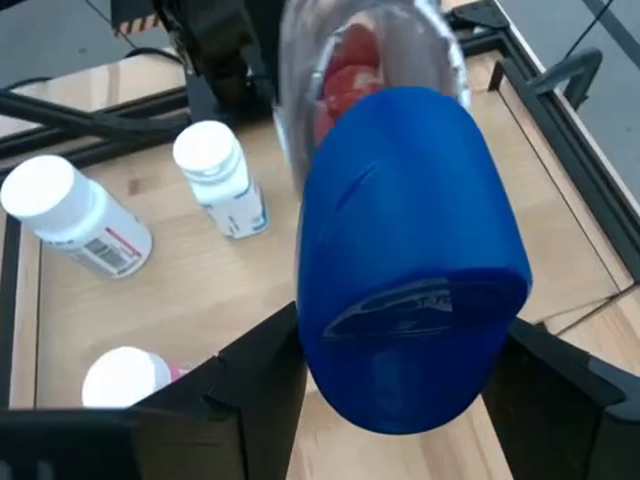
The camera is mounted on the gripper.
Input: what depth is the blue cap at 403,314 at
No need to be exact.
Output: 70 millimetres
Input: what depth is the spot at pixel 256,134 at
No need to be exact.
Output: 569 millimetres
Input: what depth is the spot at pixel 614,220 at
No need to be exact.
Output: 293 millimetres
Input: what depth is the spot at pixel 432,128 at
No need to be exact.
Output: 76 millimetres
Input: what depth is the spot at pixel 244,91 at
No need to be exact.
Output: 546 millimetres
